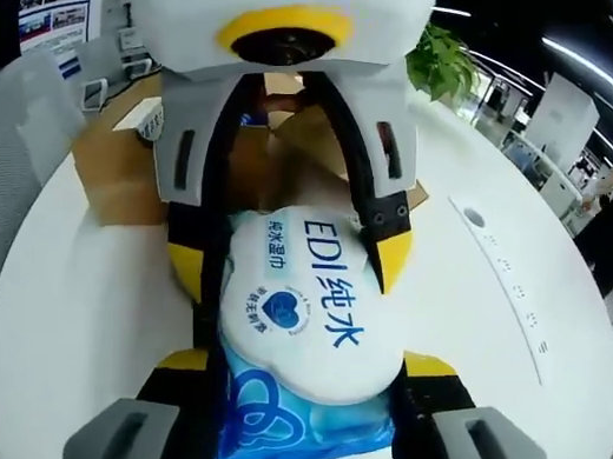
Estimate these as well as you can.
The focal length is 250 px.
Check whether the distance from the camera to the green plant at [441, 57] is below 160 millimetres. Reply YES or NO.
NO
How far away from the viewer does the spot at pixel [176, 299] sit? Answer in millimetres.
Maybe 150 millimetres.
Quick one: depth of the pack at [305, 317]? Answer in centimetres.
Somewhere near 8.8 centimetres.
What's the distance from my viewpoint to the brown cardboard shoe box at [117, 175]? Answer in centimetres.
Roughly 14.3 centimetres.
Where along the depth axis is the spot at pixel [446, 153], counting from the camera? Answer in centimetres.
Close to 45.7 centimetres.
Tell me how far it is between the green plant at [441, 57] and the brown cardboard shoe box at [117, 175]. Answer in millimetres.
Best guess: 626 millimetres.
